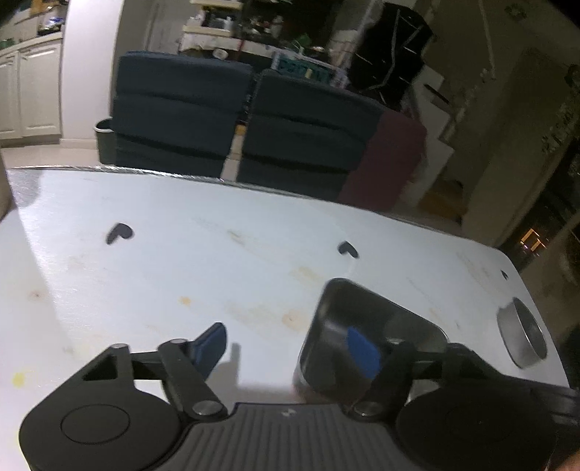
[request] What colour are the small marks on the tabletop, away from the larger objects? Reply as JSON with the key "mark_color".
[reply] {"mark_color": "black"}
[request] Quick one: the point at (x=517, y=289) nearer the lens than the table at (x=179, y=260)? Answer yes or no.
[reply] No.
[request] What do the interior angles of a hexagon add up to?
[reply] The interior angles of a hexagon add up to 720 degrees.
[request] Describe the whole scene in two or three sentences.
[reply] A black gripper reaches over a pale tabletop, with a dark, rounded, cylinder-like object near its fingers and another dark object at the right edge. Dark chair backs, one part of them maroon, stand along the far side of the table. Behind them is a room with pale furniture and some clutter.
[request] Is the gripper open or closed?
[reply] It is open.
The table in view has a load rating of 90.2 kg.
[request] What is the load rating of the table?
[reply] The table's load rating is 90.2 kg.
